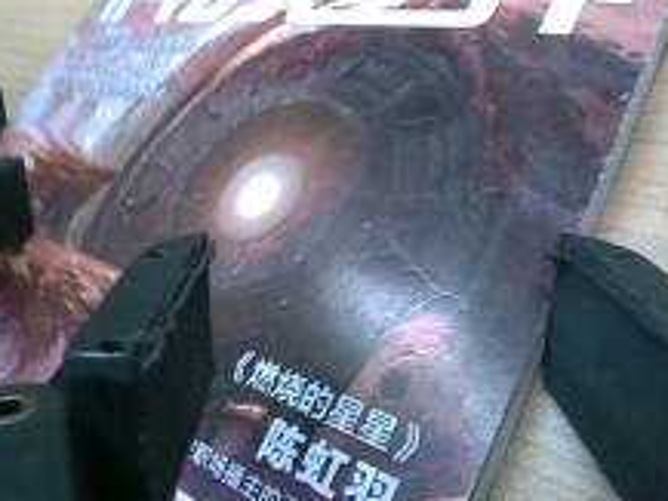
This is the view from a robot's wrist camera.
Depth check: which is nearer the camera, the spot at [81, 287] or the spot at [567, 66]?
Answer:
the spot at [567, 66]
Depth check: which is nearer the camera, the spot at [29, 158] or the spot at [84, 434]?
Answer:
the spot at [84, 434]
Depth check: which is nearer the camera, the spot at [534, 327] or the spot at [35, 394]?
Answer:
the spot at [35, 394]
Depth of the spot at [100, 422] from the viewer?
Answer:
2.7 in
